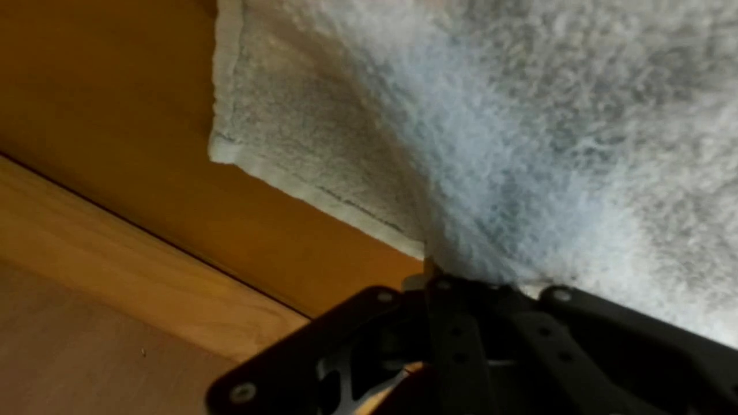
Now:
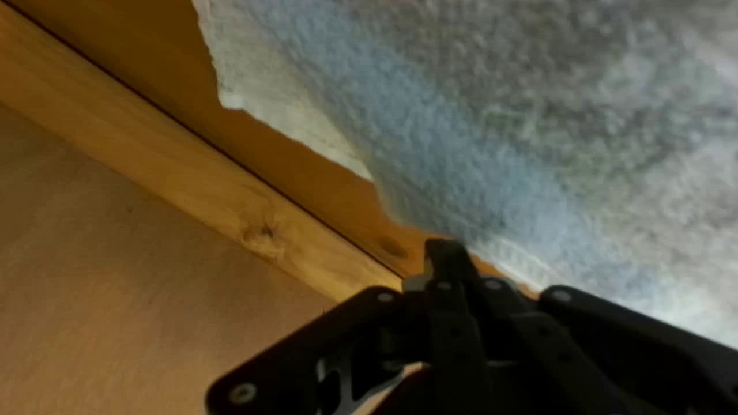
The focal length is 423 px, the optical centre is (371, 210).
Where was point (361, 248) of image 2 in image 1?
hidden
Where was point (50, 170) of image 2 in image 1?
[59, 326]
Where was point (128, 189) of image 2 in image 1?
[141, 332]
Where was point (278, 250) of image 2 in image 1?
hidden
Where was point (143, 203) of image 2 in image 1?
[157, 344]
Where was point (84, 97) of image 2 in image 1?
[93, 243]
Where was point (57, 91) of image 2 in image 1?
[66, 241]
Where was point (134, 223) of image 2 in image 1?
[149, 369]
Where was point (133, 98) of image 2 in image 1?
[142, 237]
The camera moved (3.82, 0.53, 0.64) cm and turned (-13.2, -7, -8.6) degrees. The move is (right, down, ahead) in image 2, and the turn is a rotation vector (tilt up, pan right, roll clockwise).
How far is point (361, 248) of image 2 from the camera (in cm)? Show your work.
Match in image 1: hidden, so can't triangulate
Estimated depth: about 30.6 cm
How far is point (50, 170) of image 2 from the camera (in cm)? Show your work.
Match in image 1: (59, 326)
Lens distortion: small
Corrected for the turn = (59, 326) rotated by (13.2, 7, 8.6) degrees = (133, 182)
Parallax in x = 133 - 50 = 83 px
Pixels from centre = 133 - 371 = -238 px
Depth = (focal length * move right - pixels from centre * move ahead) / parallax = (423 * 3.82 - (-238) * 0.64) / 83 = (1615.86 - (-152.32)) / 83 = 1768.18 / 83 = 21.3 cm
